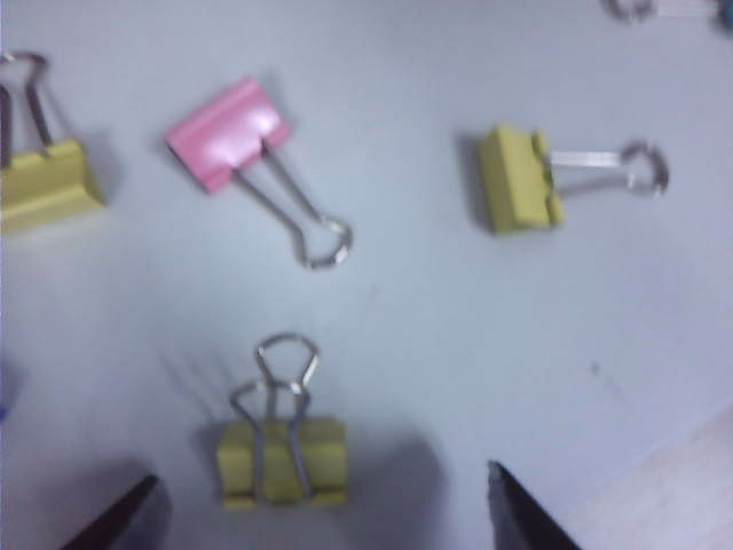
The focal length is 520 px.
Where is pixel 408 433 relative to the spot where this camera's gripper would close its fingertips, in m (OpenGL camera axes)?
(0.016, 0.004, -0.018)

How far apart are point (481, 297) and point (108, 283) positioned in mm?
84

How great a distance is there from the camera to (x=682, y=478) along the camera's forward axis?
0.381ft

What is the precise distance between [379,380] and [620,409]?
0.055 metres

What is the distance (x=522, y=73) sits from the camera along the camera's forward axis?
13.4 cm

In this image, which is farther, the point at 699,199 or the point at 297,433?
the point at 699,199

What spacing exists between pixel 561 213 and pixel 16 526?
135 mm

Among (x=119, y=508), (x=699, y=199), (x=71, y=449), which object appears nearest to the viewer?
(x=119, y=508)

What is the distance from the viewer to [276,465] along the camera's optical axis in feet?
0.351

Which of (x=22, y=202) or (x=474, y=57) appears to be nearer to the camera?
(x=22, y=202)

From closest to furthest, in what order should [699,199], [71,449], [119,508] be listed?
[119,508]
[71,449]
[699,199]

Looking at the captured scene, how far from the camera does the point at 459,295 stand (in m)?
0.120

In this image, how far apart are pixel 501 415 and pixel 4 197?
4.59 inches

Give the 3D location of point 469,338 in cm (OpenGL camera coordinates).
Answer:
(2.1, -1.4, -11.8)

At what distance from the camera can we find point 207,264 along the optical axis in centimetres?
11.8

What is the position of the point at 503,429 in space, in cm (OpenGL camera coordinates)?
(2.8, -3.4, -11.5)

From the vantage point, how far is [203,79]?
4.99 inches

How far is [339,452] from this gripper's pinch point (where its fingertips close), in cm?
1.1

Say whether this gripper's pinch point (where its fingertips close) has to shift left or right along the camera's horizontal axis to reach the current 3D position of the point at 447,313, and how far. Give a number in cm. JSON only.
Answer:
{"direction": "right", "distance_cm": 2.6}

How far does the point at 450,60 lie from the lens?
0.133 metres

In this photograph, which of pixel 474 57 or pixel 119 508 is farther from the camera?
pixel 474 57

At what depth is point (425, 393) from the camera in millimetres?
115

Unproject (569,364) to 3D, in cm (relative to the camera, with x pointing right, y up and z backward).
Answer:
(4.4, -2.0, -11.9)

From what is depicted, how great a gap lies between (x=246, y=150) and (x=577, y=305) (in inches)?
3.36

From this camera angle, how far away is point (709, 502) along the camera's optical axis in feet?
0.383

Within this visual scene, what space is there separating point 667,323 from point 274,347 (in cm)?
9.1
